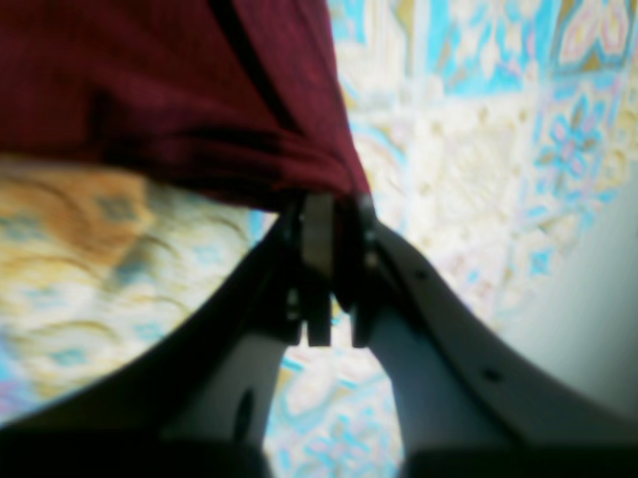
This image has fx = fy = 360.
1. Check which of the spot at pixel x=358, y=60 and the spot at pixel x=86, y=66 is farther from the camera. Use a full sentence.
Between the spot at pixel x=358, y=60 and the spot at pixel x=86, y=66, the object deeper in the scene is the spot at pixel x=358, y=60.
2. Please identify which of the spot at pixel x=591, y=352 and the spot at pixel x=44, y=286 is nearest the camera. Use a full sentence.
Of the spot at pixel x=591, y=352 and the spot at pixel x=44, y=286, nearest the camera position is the spot at pixel x=44, y=286.
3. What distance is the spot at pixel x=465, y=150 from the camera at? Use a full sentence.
Along the camera's viewing axis, the spot at pixel x=465, y=150 is 20.3cm out.
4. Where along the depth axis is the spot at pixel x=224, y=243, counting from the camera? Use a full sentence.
The image puts the spot at pixel x=224, y=243 at a depth of 15.9cm.
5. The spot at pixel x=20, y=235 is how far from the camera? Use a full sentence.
The distance from the camera to the spot at pixel x=20, y=235 is 12.5cm.
